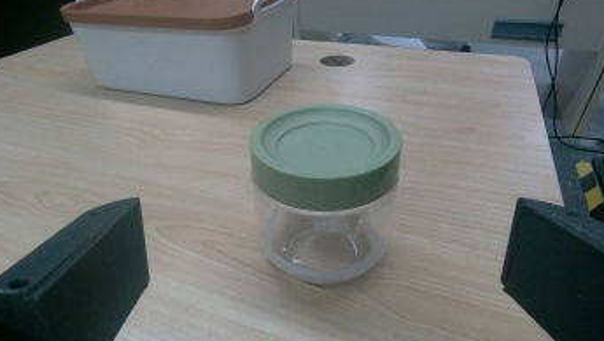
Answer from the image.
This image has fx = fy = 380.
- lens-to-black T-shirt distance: Not in view.
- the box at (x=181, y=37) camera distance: 487 mm.
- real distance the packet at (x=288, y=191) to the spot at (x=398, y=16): No packet visible.
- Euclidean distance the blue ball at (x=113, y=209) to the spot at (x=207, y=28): Not in view.
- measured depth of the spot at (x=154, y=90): 562 mm.
